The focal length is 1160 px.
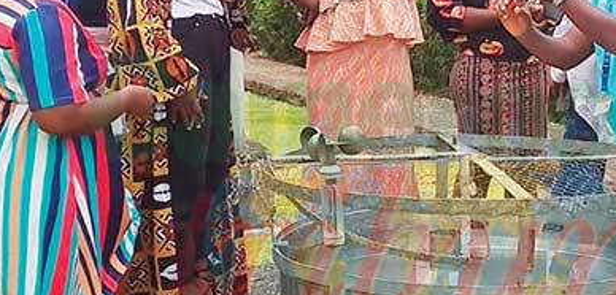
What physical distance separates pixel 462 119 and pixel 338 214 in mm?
1507

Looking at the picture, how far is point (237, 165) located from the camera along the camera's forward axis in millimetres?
3949

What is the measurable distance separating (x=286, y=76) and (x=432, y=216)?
9031 millimetres

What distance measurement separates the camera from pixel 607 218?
3.10 meters

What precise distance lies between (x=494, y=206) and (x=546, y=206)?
0.13 meters

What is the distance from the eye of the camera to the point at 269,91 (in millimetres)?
11367

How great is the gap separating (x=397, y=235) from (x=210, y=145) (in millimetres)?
869

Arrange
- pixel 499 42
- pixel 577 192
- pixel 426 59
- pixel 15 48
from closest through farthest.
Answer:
1. pixel 15 48
2. pixel 577 192
3. pixel 499 42
4. pixel 426 59

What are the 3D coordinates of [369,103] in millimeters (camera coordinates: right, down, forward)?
(213, -151, 4010)

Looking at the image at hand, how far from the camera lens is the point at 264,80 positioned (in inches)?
464

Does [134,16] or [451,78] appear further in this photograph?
[451,78]

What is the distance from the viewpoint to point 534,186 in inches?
134

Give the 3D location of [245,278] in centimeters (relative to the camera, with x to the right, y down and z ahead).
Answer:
(-22, 46, 410)

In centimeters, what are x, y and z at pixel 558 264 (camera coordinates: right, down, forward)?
(69, 32, 317)

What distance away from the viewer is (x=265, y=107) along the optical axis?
10446mm

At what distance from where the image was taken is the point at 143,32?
3411mm

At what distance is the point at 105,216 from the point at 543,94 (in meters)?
1.95

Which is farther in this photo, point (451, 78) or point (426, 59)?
point (426, 59)

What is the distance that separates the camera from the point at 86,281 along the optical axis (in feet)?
10.0

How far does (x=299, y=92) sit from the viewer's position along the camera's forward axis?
10917 millimetres

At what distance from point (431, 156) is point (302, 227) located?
537mm

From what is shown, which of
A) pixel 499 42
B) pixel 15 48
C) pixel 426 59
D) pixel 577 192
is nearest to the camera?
pixel 15 48
